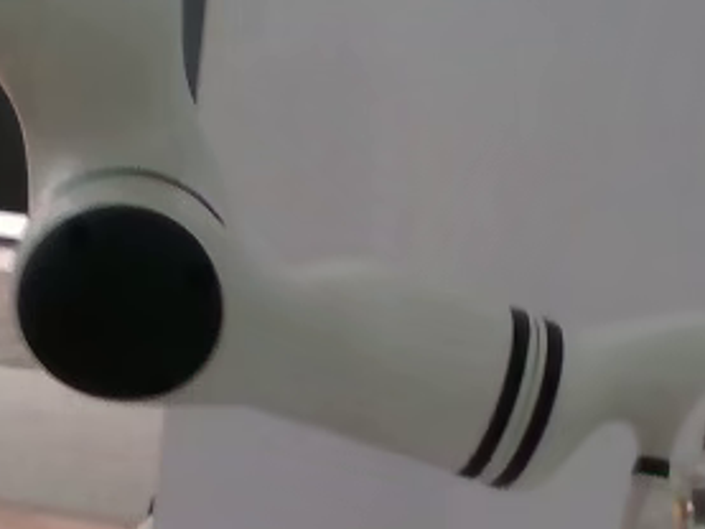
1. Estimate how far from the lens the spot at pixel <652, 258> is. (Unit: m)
0.682
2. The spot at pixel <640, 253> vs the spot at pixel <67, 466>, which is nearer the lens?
spot at pixel <640, 253>
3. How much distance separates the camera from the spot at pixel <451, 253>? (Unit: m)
0.700
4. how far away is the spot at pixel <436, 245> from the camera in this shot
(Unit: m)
0.702
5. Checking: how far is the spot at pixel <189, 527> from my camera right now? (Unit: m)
0.730
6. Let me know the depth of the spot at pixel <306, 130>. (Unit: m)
0.708
